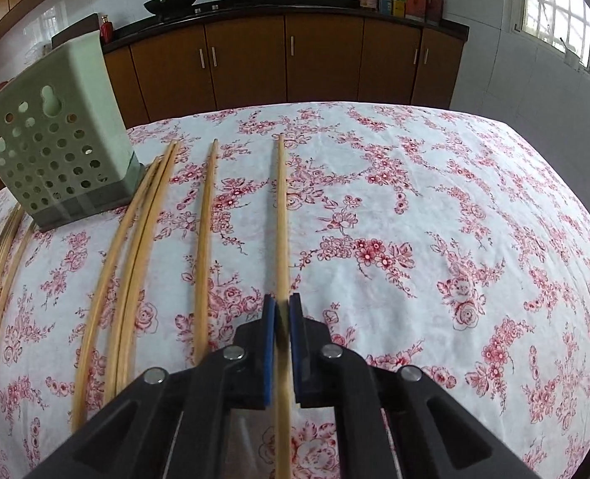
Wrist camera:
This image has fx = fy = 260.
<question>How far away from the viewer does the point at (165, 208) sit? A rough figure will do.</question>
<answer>0.17 m.</answer>
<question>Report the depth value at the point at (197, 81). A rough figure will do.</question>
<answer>0.99 m.</answer>
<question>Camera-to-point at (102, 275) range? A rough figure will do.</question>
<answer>0.13 m.</answer>
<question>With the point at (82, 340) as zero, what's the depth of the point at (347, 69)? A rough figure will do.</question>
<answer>1.00 m.</answer>
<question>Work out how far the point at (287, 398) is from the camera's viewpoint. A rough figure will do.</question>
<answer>0.10 m.</answer>
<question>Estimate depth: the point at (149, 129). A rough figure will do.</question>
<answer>0.25 m.</answer>
